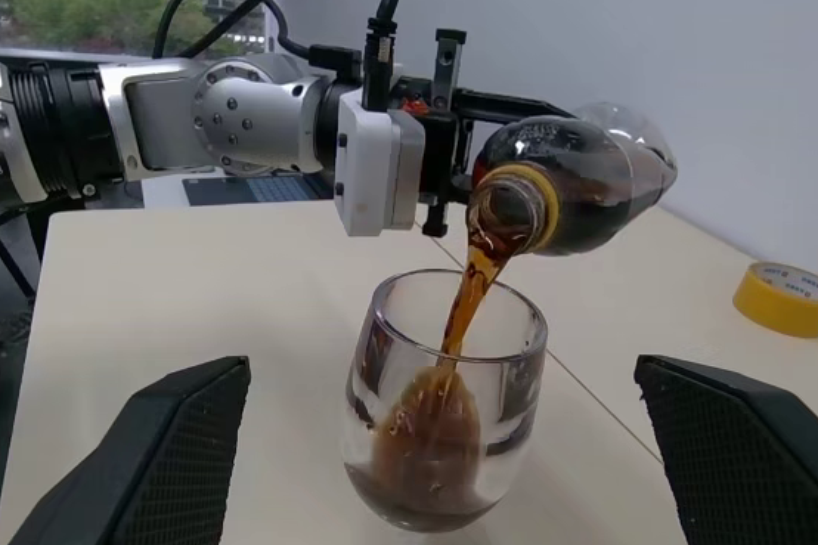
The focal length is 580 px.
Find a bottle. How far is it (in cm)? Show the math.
Pixel: (560, 182)
Opposite edges: (556, 117), (584, 251)
Size in the image = √((584 − 556)² + (251 − 117)²) = 137 px
Real size ≈ 5.0 cm
Depth = focal length × real size ÷ size in the image = 580 × 5.0 ÷ 137 = 21.2 cm
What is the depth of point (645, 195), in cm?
22.5
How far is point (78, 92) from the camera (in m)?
0.279
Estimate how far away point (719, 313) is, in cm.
59.5
